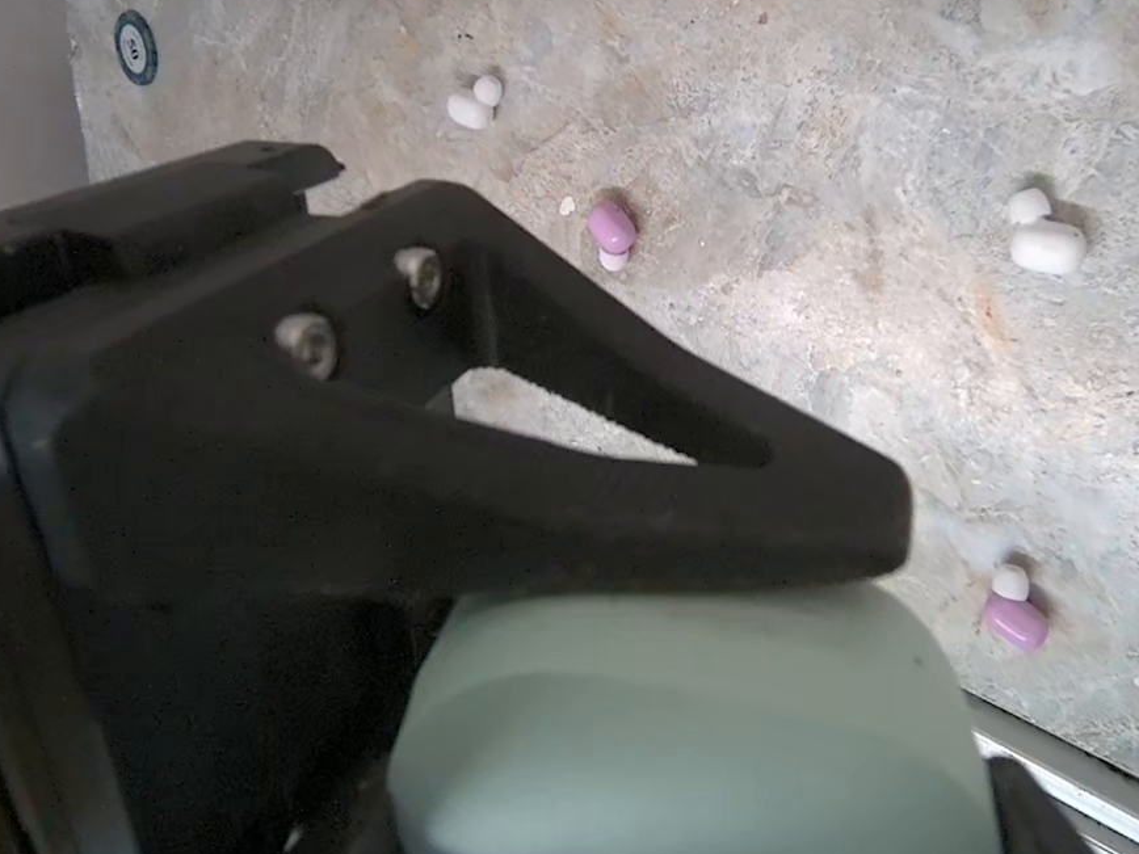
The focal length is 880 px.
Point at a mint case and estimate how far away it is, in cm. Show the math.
Pixel: (688, 765)
Edge pixels: (398, 813), (990, 790)
Apparent span = √((990 − 398)² + (813 − 790)²) = 592 px
Real span ≈ 5.5 cm
Distance from the camera = focal length × real span ÷ apparent span = 880 × 5.5 ÷ 592 = 8.2 cm
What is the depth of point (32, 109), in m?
0.63
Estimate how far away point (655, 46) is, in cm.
34.0
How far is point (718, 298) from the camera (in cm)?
35.3
